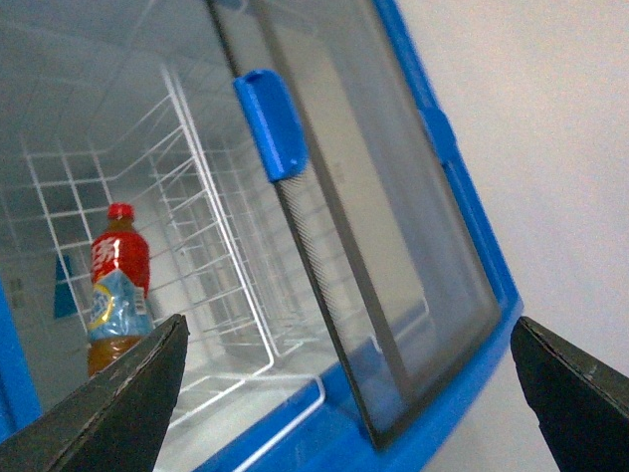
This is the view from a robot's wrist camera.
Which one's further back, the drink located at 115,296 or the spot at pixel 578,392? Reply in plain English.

Looking at the drink located at 115,296 and the spot at pixel 578,392, the one further back is the drink located at 115,296.

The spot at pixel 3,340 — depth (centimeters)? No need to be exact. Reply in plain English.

The spot at pixel 3,340 sits 22 cm from the camera.

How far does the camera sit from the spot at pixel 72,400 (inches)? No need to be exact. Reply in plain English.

From where the picture was taken, the spot at pixel 72,400 is about 3 in away.

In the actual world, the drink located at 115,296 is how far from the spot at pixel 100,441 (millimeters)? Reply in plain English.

Measured point to point, the drink located at 115,296 and the spot at pixel 100,441 are 378 mm apart.

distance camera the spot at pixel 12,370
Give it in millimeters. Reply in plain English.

The estimated depth of the spot at pixel 12,370 from the camera is 214 mm.

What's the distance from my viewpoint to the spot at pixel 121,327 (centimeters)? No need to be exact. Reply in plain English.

The z-distance from the camera to the spot at pixel 121,327 is 39 cm.

